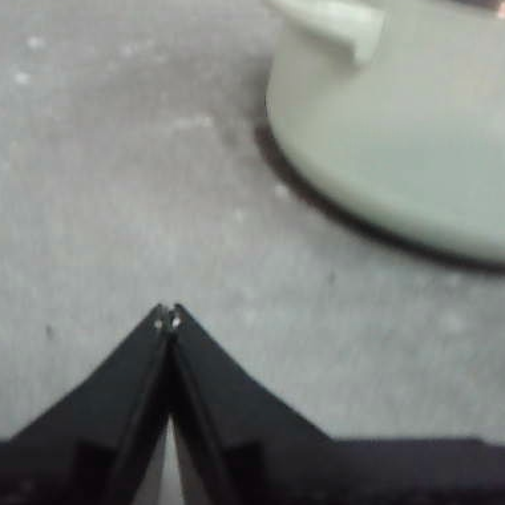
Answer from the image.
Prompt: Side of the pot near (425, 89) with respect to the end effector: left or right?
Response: right

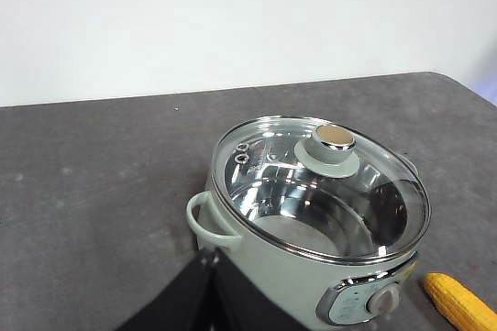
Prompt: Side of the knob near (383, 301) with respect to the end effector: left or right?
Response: right

